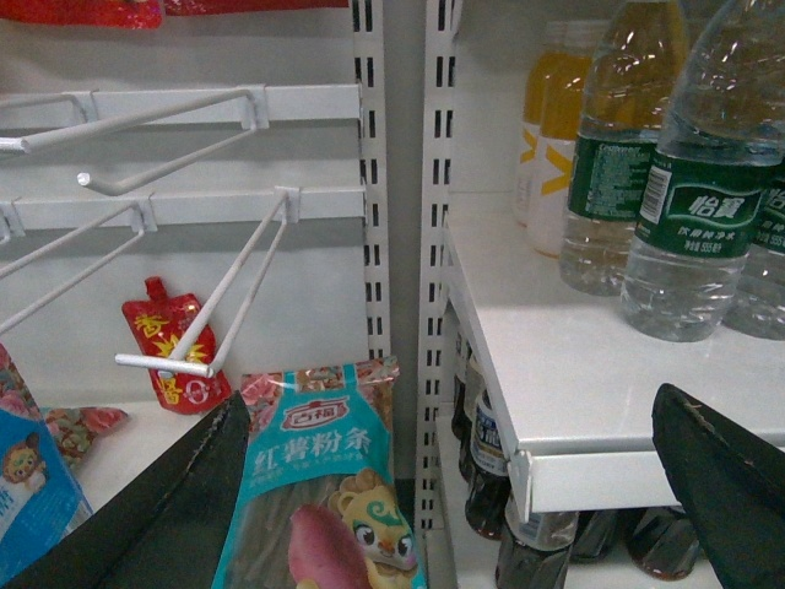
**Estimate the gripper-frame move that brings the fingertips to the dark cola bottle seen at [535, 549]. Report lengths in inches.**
Right by 4.0 inches, down by 12.2 inches, forward by 6.8 inches

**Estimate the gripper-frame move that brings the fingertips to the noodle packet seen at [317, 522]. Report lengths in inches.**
Left by 3.3 inches, down by 12.3 inches, forward by 7.9 inches

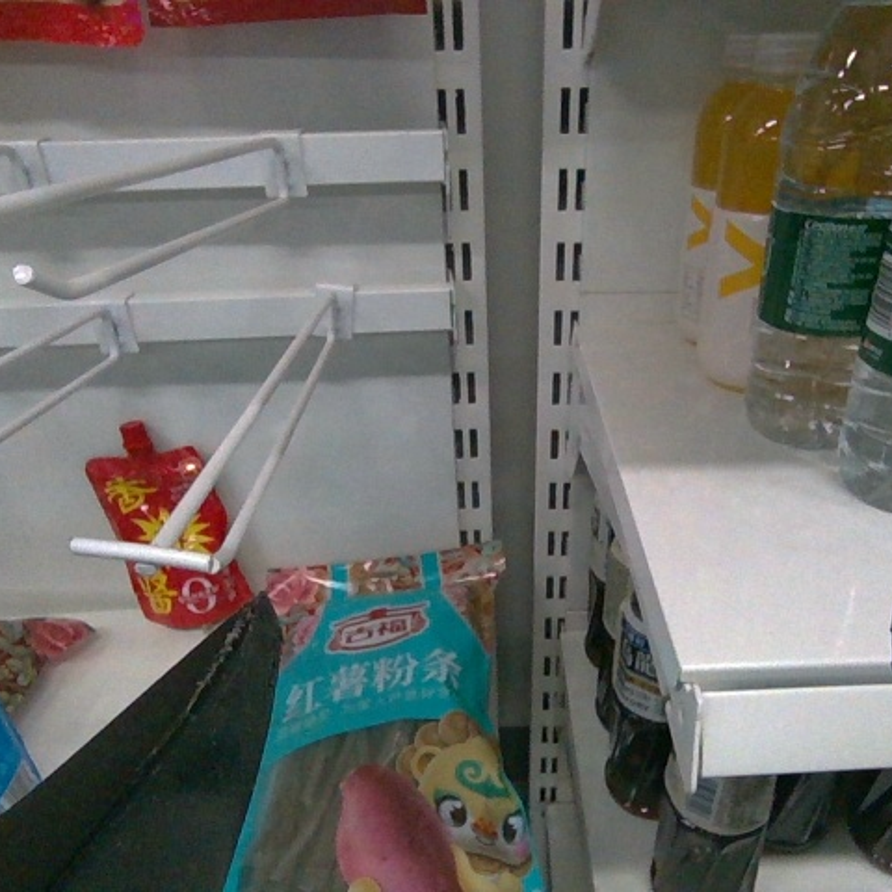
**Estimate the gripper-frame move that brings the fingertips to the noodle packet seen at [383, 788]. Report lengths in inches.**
Left by 3.3 inches, down by 12.3 inches, forward by 8.0 inches

